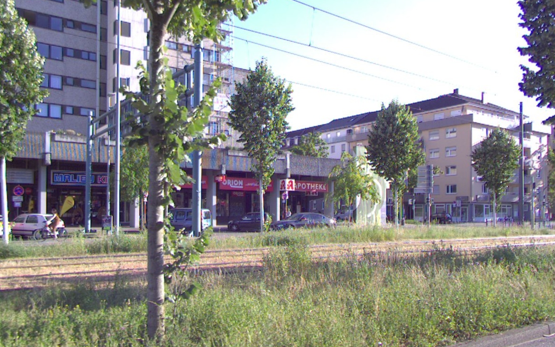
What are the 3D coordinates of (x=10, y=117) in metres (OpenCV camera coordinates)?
(-7.80, -1.57, 13.10)

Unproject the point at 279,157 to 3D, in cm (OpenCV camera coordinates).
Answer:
(11, -139, 4418)

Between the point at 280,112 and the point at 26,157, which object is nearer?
the point at 280,112

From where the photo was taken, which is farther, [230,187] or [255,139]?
[230,187]

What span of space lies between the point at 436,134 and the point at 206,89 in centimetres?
7446

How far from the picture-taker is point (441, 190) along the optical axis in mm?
73360

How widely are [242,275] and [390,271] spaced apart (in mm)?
2713

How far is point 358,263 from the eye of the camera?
8.75 m

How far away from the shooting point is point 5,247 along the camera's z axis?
1177 centimetres

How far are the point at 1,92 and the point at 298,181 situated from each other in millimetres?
35888

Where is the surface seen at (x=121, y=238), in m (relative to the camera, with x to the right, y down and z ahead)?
(-4.92, 1.94, 14.15)

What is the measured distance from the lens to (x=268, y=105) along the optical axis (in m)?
19.3

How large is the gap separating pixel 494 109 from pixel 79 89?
63570 mm

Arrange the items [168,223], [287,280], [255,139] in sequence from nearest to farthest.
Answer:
[168,223] < [287,280] < [255,139]

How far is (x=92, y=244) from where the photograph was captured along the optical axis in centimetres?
1367

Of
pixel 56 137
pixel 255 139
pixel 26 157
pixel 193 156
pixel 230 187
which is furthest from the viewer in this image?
pixel 230 187

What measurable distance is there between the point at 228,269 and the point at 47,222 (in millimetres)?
20592

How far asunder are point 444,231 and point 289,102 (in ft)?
36.5

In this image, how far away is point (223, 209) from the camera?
48.9m

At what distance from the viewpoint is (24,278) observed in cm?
772

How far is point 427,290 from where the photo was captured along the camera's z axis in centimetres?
678

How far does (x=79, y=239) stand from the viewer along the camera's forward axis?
13.1 meters

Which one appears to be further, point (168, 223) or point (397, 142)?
point (397, 142)
